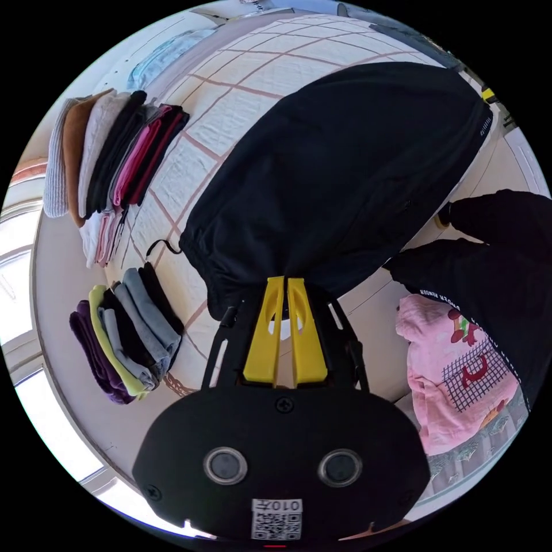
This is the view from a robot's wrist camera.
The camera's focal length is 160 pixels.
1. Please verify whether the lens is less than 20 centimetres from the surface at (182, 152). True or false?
false
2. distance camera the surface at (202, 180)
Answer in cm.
about 32.4 centimetres
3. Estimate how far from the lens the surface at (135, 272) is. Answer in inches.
about 15.2 inches
